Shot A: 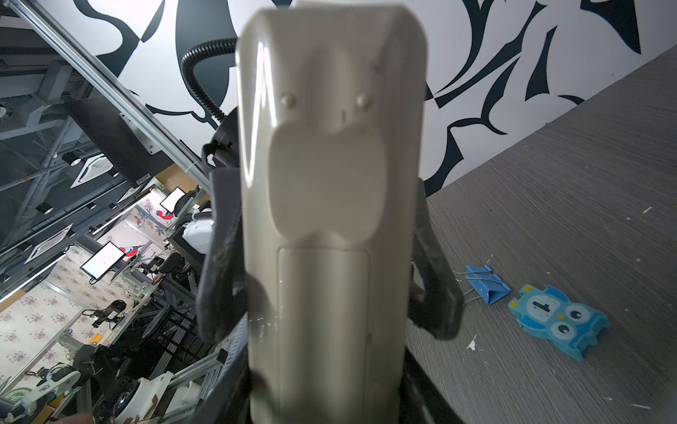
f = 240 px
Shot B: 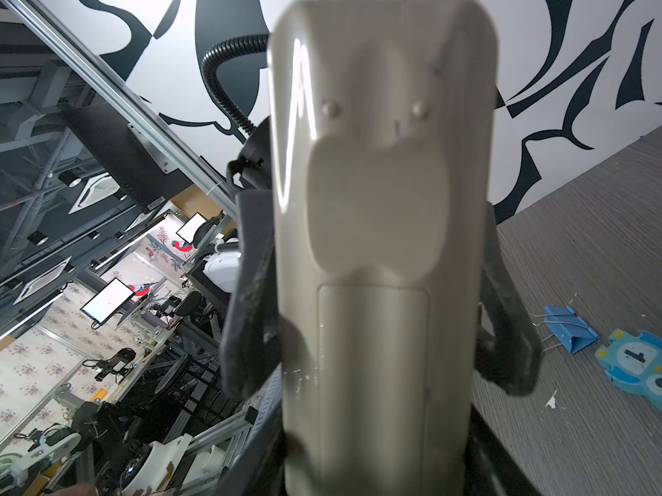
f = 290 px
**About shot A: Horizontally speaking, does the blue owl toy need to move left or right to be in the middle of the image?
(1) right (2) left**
2

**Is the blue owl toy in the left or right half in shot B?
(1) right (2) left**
1

